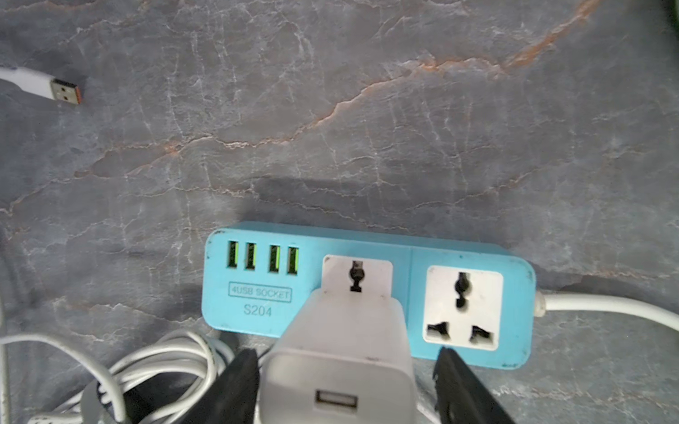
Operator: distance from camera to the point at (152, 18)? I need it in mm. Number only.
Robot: 186
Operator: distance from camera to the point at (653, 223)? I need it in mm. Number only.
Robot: 155
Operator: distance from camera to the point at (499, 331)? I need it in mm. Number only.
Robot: 139
